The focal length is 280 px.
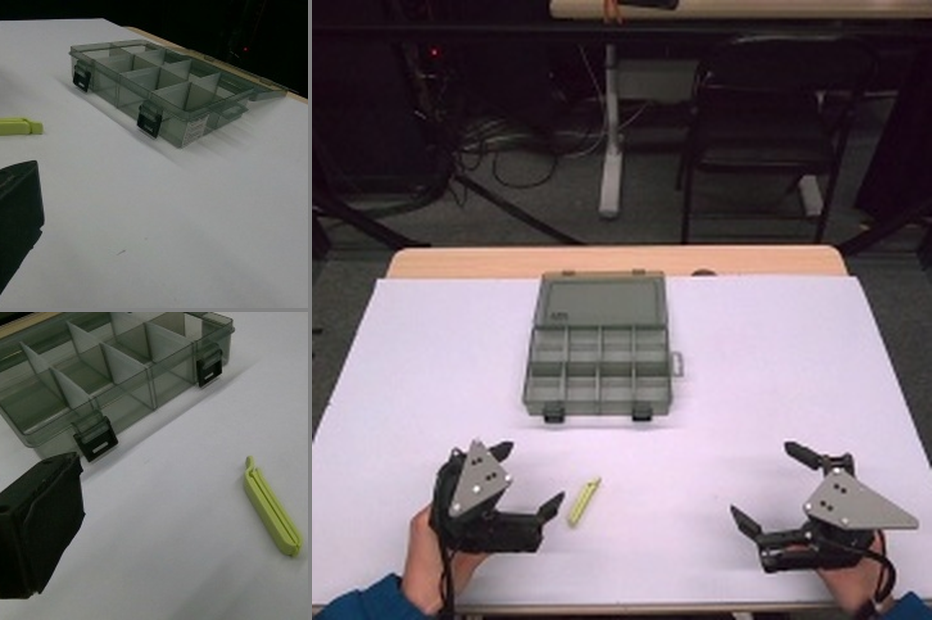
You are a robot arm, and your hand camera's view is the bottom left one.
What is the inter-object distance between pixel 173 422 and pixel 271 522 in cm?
11.3

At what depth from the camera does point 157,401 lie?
232mm

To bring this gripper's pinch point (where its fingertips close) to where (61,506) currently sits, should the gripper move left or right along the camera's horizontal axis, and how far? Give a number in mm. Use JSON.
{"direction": "left", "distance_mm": 47}

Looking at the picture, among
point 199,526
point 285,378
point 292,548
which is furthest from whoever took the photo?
point 285,378

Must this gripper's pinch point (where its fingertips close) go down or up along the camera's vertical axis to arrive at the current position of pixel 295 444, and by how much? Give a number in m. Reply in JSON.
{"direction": "up", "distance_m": 0.023}

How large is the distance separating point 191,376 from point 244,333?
0.12 m

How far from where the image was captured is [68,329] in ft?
0.92

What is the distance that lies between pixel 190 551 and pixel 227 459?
0.238 feet

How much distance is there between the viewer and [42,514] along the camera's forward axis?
7.6 centimetres

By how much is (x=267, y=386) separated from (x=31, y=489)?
223 millimetres

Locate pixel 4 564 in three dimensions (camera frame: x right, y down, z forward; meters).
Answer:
(-0.035, 0.023, 0.069)

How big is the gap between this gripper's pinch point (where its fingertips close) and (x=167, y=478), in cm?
7.9

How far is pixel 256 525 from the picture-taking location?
15.9cm

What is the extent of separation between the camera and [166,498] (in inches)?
7.11

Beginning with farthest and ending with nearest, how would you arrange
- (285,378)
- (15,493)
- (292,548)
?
(285,378) > (292,548) > (15,493)

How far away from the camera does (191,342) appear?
221mm

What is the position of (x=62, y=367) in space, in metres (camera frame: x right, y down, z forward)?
(-0.073, -0.079, 0.231)

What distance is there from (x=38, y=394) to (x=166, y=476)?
147 mm

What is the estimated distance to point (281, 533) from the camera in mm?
141

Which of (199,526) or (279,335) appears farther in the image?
(279,335)

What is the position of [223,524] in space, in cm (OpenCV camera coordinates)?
(4.2, 3.5, 16.3)

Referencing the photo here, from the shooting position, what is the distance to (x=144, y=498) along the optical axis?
183 mm

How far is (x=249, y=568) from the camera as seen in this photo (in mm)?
145

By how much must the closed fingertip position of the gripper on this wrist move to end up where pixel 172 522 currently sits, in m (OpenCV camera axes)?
(-0.008, 0.027, 0.057)

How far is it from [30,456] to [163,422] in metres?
0.11

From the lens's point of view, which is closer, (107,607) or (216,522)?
(107,607)
